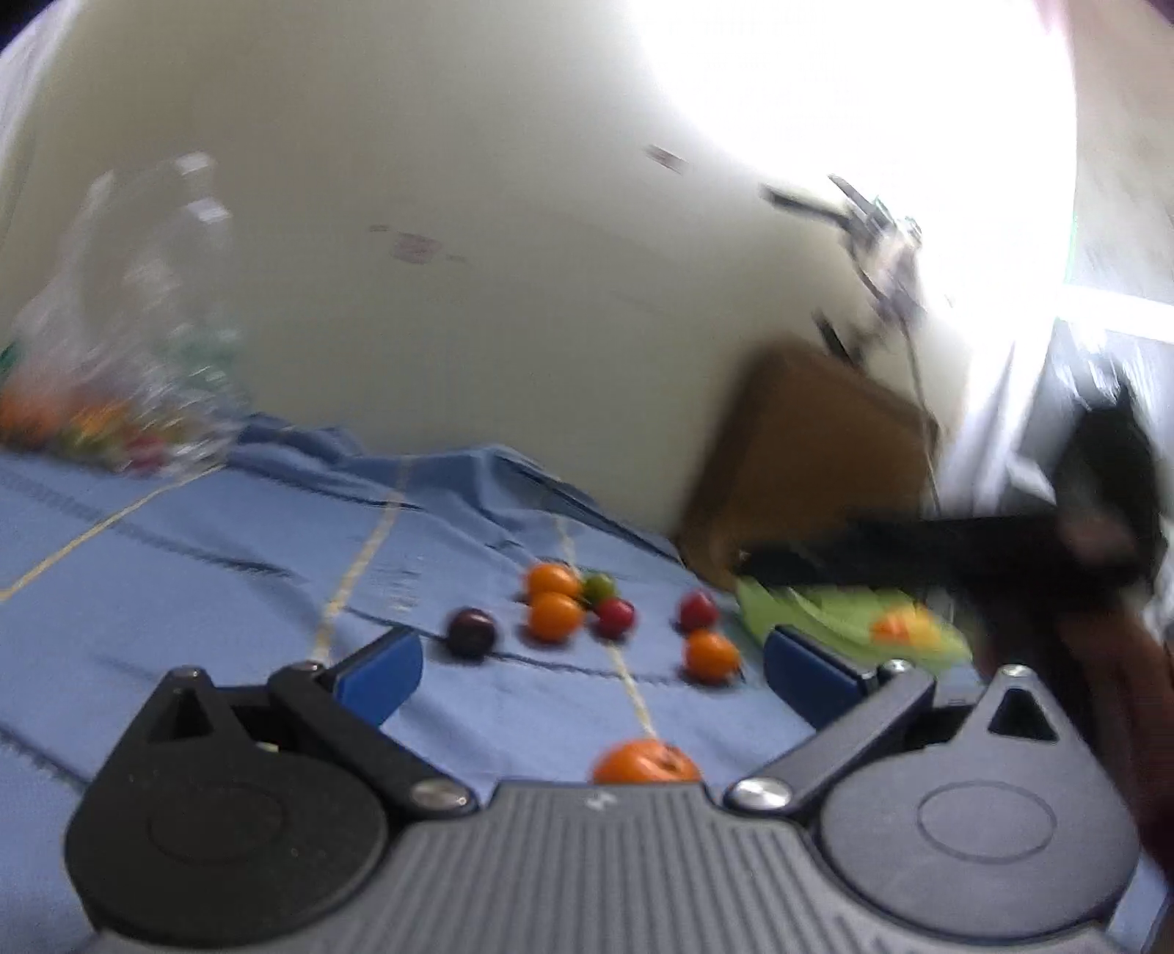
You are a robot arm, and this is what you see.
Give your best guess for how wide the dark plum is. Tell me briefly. About 2.5 cm.
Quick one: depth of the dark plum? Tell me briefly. About 25.2 cm from the camera.
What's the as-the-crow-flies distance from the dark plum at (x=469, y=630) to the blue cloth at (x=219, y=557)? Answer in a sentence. They're about 14.5 cm apart.
